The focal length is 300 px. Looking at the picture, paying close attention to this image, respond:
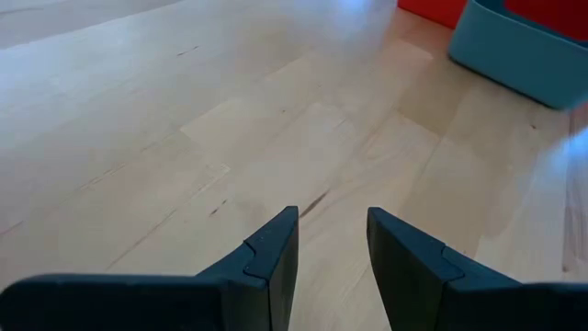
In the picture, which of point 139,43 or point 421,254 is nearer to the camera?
point 421,254

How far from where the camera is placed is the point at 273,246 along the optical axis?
0.240 feet

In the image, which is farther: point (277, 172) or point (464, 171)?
point (464, 171)

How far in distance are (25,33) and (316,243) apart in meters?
0.268

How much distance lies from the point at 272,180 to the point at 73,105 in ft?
0.448

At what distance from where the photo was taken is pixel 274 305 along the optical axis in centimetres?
6.6

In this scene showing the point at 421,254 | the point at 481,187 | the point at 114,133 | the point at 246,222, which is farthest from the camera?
the point at 481,187

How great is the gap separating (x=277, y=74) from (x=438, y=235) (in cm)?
17.2

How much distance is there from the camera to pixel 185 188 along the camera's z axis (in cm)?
16.4

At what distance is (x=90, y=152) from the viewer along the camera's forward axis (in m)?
0.168

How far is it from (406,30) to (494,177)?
8.63 inches

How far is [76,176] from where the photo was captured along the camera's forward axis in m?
0.157

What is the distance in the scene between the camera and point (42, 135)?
169mm

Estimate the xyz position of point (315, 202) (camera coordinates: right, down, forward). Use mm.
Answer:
(11, 20, 174)

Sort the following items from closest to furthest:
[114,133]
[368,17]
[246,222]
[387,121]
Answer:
[246,222], [114,133], [387,121], [368,17]

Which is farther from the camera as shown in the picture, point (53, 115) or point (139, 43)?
point (139, 43)

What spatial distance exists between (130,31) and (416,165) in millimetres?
257

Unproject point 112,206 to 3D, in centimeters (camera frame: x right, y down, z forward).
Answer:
(-9.4, 1.9, 15.1)

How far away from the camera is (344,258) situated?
6.12 inches

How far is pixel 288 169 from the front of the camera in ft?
0.610

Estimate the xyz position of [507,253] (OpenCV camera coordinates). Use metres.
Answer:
(0.126, 0.051, 0.176)

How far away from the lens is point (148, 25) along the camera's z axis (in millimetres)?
263

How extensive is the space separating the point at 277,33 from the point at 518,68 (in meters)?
0.236
